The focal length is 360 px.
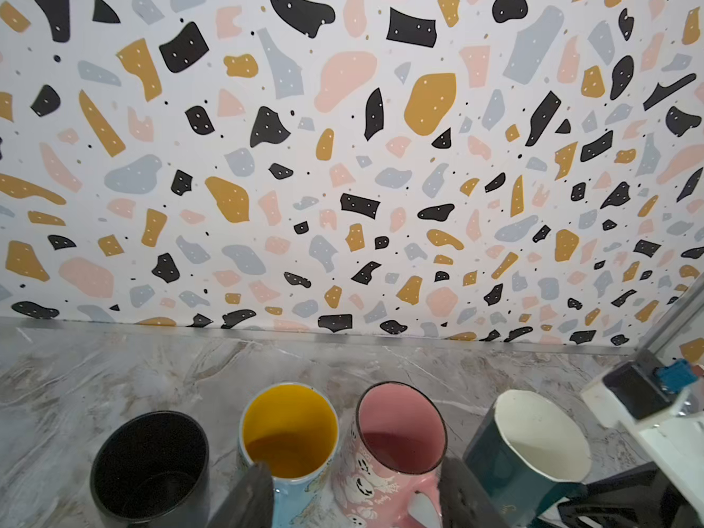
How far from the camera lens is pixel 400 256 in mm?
522

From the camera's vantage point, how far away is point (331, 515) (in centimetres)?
35.6

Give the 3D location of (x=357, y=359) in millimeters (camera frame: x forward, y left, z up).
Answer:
(522, -8, -135)

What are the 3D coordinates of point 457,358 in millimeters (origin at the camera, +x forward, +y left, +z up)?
(572, -172, -146)

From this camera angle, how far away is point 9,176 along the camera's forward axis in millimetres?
376

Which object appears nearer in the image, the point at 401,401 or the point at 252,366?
the point at 401,401

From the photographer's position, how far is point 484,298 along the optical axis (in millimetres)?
598

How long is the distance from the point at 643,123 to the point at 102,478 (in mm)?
686

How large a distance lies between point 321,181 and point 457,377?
34.1cm

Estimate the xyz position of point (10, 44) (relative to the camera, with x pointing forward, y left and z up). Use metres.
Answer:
(0.319, 0.293, 0.176)

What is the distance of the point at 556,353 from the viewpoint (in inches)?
25.20

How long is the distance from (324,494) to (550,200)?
1.534 ft

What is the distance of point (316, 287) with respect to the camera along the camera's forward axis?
1.737 feet

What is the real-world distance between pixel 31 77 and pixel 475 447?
514 millimetres

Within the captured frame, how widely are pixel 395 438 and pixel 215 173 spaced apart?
13.41 inches

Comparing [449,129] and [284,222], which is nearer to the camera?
[449,129]

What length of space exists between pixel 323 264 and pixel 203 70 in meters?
0.255

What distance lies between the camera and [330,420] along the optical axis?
31.8 centimetres

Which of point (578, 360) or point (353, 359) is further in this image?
point (578, 360)

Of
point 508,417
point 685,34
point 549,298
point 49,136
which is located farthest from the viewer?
point 549,298

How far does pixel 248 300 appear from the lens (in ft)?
1.708

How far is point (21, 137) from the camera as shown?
359 mm

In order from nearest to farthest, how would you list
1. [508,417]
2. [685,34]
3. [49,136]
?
[508,417], [49,136], [685,34]
